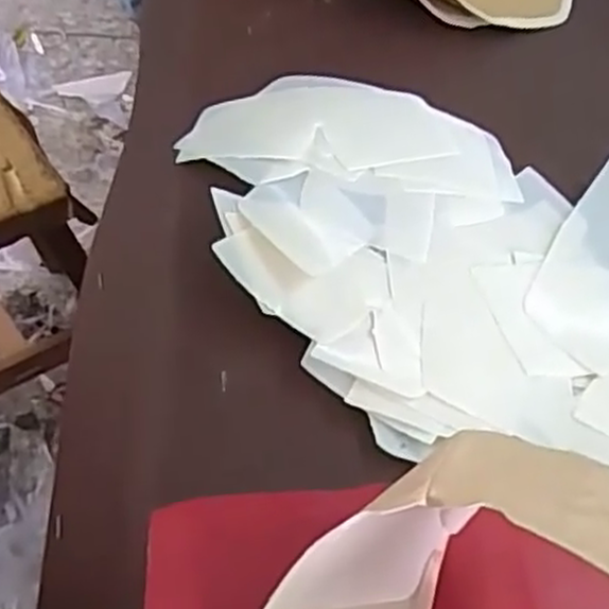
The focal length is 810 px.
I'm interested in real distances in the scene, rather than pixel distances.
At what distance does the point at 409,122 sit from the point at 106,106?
1.134 meters

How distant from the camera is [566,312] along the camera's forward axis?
1.229 feet

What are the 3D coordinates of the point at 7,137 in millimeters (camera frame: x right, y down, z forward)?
(-286, -161, 796)

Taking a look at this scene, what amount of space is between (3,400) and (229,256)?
853mm

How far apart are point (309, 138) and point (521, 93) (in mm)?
148

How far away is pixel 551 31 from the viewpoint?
52.0 cm

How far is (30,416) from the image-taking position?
1.104 meters

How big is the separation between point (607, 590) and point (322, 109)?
0.925 ft

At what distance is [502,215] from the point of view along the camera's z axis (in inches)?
16.28

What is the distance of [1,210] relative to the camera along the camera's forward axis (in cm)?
73.2

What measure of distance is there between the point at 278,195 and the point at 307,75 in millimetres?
96

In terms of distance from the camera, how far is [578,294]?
382mm

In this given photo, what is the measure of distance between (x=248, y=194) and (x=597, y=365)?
17.9 centimetres

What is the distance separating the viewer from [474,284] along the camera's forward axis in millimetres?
382

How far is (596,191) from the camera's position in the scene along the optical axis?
16.37 inches

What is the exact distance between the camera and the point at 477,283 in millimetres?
383

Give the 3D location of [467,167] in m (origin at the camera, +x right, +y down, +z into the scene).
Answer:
(0.087, -0.073, 0.427)

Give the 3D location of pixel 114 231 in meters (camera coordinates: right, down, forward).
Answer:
(-0.100, -0.038, 0.432)
